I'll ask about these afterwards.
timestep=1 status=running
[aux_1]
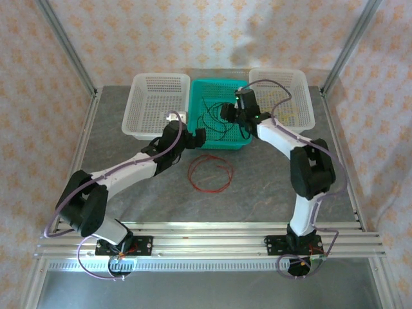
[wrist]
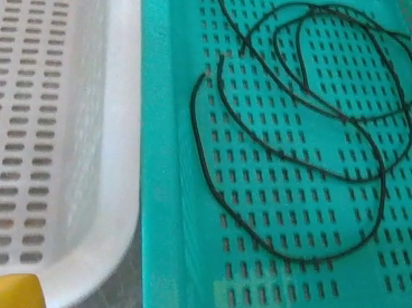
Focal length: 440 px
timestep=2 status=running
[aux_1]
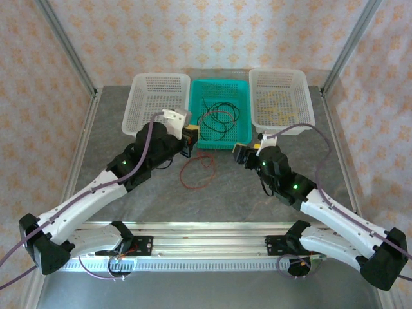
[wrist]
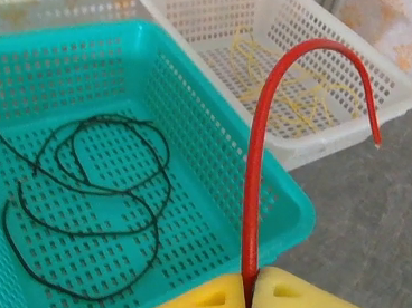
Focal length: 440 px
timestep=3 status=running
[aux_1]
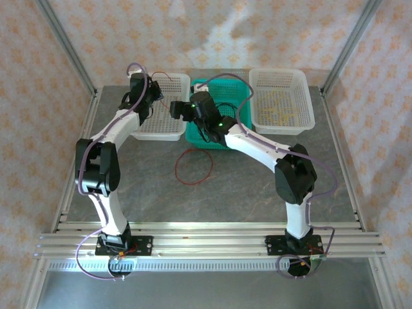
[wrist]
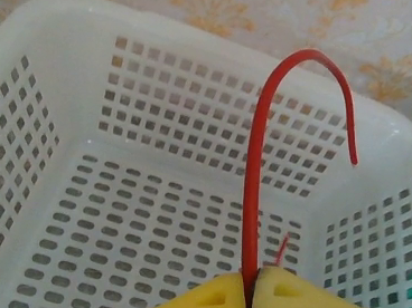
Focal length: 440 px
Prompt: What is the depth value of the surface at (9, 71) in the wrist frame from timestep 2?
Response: Close to 50.0 centimetres.

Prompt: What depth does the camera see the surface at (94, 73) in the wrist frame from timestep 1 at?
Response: Maybe 22.9 centimetres.

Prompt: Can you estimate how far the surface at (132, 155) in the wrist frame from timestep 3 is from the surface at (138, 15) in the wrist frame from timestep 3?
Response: Estimated: 10.4 centimetres.

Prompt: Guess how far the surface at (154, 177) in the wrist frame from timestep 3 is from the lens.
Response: 32.6 centimetres, roughly.

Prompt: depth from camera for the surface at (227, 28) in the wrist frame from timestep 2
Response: Around 72.1 centimetres.

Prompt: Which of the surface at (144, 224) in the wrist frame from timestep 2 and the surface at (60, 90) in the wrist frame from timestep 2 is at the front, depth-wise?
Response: The surface at (144, 224) in the wrist frame from timestep 2 is closer to the camera.

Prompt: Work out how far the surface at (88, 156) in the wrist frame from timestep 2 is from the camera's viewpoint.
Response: About 52.0 centimetres.

